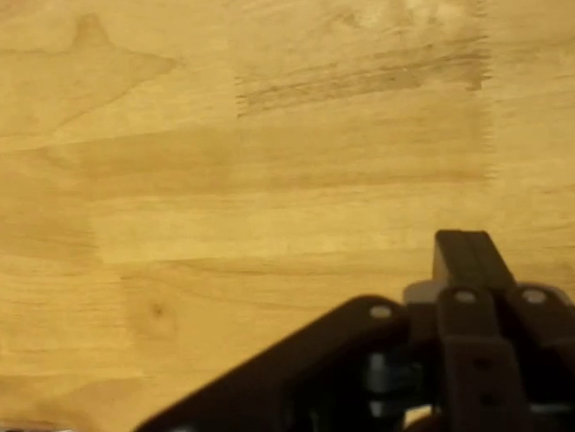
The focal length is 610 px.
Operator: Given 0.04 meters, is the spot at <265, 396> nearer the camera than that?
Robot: no
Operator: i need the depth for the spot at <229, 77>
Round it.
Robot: 0.34 meters.
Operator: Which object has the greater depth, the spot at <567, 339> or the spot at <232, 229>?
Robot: The more distant is the spot at <232, 229>.
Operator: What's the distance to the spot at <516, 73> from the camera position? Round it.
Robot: Somewhere near 0.28 meters.
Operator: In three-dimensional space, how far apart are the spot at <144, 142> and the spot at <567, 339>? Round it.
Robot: 0.30 meters or so.
